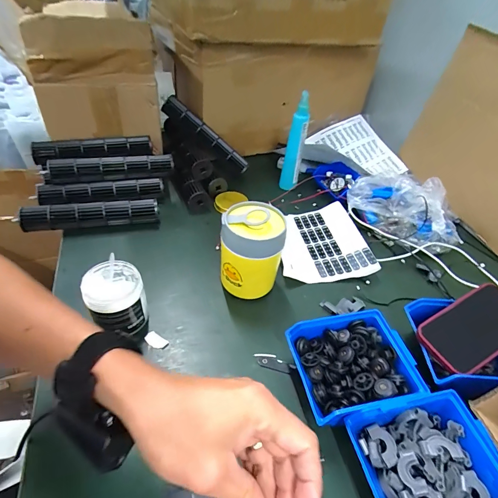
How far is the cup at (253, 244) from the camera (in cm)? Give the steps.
Edges: (252, 200), (252, 299)
Actual size ≈ 15.0 cm
Size in the image = 299 - 200 = 99 px
Focal length ≈ 320 px
Depth = focal length * actual size / size in the image = 320 * 15.0 / 99 = 48.5 cm
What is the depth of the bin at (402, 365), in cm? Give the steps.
Edges: (301, 379), (403, 344)
Actual size ≈ 13.4 cm
Size in the image = sqrt((403 - 301)^2 + (379 - 344)^2) = 108 px
Depth = focal length * actual size / size in the image = 320 * 13.4 / 108 = 39.7 cm
